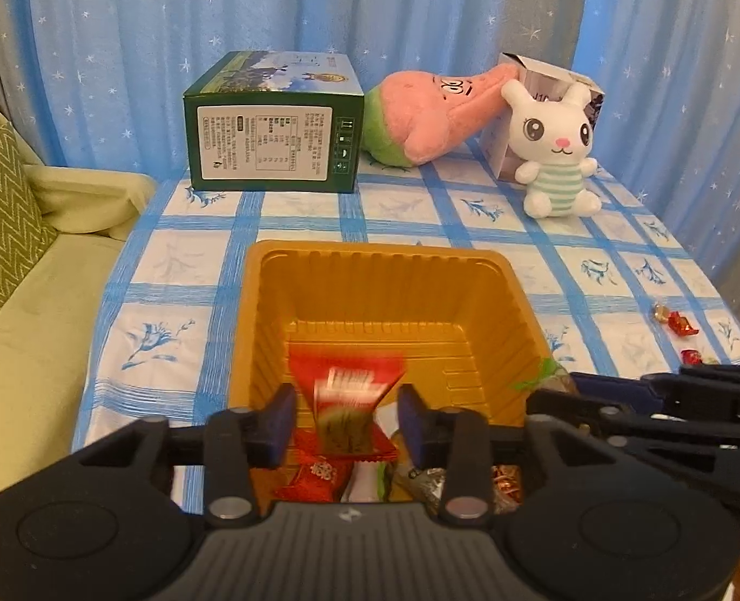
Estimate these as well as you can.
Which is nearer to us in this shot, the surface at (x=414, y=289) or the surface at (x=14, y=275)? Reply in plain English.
The surface at (x=414, y=289).
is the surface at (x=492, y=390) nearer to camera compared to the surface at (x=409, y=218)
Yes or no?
Yes
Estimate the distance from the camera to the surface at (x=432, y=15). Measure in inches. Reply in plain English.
Close to 24.7 inches.
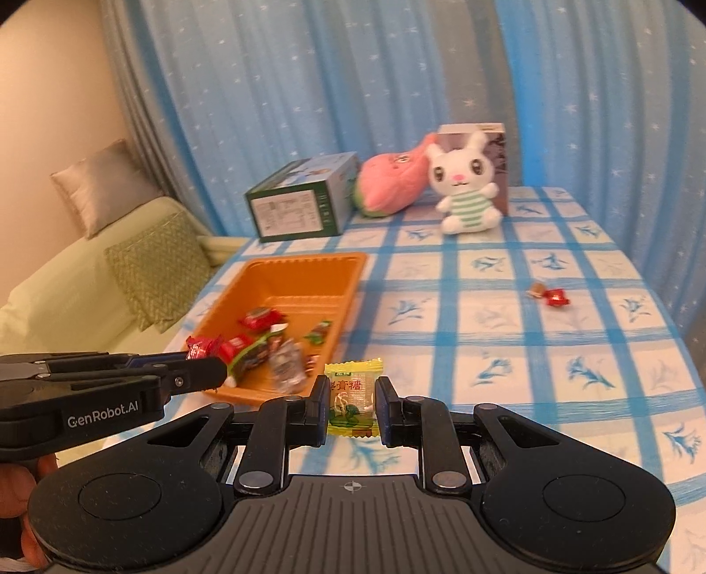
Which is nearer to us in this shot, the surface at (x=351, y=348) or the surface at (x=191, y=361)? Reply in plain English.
The surface at (x=191, y=361).
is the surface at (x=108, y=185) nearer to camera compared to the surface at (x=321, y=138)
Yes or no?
No
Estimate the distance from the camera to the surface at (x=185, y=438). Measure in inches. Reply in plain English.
Close to 3.0 inches.
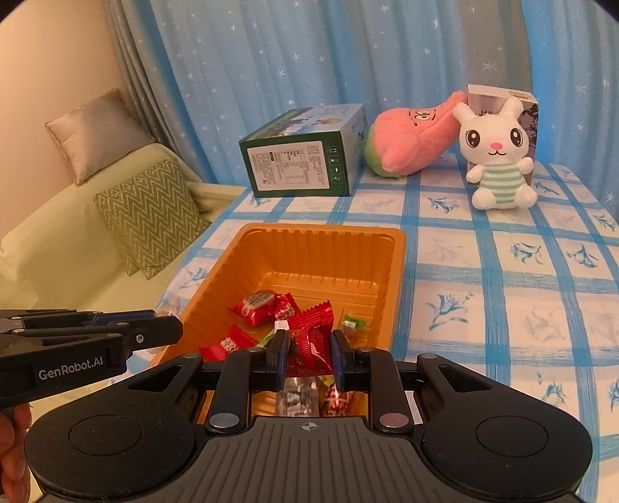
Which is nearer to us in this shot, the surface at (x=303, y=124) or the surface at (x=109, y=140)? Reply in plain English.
The surface at (x=303, y=124).
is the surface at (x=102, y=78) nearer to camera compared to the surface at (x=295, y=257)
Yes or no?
No
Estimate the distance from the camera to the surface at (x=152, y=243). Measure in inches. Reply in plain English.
Close to 40.8 inches.
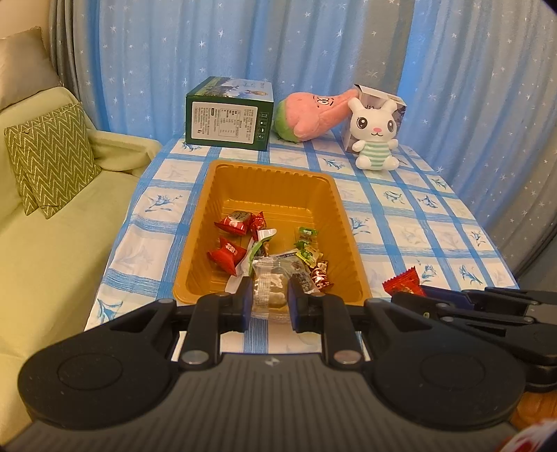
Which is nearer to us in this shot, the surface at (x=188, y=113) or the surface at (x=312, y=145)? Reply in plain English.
The surface at (x=188, y=113).
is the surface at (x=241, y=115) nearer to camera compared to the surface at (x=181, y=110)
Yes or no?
Yes
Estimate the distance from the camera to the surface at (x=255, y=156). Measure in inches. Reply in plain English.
Close to 23.4 inches.
